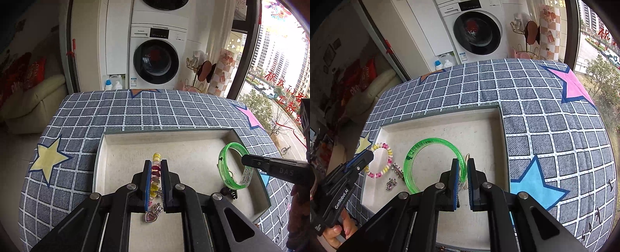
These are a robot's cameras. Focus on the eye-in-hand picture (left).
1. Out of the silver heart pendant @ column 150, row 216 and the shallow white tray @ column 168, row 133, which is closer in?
Should be the silver heart pendant.
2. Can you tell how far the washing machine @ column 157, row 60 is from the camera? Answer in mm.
It's 1054 mm away.
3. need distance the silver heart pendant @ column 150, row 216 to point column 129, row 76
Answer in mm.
approx 1398 mm
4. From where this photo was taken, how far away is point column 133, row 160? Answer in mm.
It's about 204 mm away.
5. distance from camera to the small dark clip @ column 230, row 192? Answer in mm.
It's 161 mm away.
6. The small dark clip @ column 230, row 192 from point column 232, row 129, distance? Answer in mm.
Roughly 154 mm.
